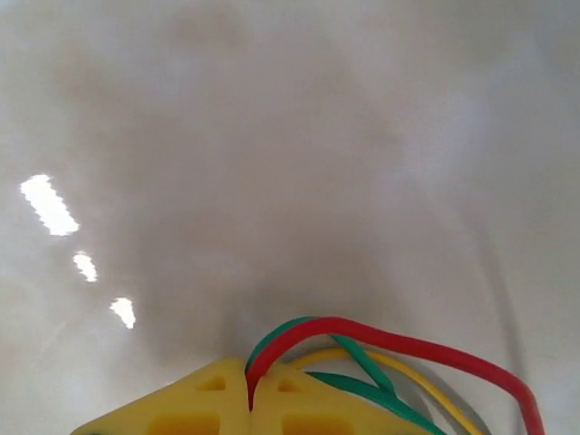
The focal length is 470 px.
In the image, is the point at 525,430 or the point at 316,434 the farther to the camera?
the point at 525,430

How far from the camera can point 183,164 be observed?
0.092 meters

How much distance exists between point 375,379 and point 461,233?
0.036m

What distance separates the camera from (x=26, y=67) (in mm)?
86

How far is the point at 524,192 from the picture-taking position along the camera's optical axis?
98 millimetres

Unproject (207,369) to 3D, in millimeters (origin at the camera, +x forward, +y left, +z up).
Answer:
(85, 15, -28)

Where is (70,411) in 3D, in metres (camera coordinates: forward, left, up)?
(0.102, 0.049, -0.044)

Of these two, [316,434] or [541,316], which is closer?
[316,434]

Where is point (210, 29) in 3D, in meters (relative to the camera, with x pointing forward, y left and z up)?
(0.088, 0.015, 0.036)

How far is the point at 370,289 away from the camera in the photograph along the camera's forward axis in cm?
10.0

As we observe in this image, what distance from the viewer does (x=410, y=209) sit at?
3.83 inches

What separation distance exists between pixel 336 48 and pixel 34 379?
95 millimetres

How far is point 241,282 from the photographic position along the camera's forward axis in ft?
0.322

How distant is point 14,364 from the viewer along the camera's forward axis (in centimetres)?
9.8

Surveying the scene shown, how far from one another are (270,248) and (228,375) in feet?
0.087

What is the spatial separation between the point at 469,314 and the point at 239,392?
0.175 ft

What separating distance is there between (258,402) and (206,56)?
0.062m

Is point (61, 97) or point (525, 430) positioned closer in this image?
point (61, 97)

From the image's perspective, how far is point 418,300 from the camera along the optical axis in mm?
102

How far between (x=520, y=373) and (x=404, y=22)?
7.8 centimetres

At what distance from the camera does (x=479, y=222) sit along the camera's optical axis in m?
0.099
